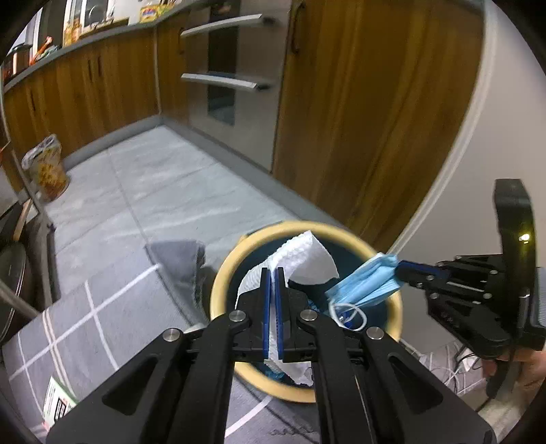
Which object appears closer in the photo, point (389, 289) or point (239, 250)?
point (389, 289)

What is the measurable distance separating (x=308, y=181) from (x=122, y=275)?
1.679 ft

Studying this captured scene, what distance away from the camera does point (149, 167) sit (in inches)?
34.21

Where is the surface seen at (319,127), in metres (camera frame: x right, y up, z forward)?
(0.119, 0.238, 0.467)

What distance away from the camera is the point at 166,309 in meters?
0.24

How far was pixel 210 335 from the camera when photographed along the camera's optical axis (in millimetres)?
65

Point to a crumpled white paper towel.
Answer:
(300, 254)

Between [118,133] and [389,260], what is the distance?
1.52 m

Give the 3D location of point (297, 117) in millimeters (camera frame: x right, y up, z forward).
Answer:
(71, 278, 497)

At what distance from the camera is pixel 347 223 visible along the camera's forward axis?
0.56 m

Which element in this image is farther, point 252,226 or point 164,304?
point 252,226

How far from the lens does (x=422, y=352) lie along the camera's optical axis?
0.39 m

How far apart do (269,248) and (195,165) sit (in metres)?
0.73

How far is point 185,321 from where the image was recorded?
0.24 metres

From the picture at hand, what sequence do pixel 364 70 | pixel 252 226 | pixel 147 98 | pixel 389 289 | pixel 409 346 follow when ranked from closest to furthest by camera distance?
pixel 389 289 < pixel 364 70 < pixel 409 346 < pixel 252 226 < pixel 147 98

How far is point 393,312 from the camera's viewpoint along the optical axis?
0.780ft

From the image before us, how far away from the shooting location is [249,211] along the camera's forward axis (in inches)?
28.41

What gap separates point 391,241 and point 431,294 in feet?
1.27
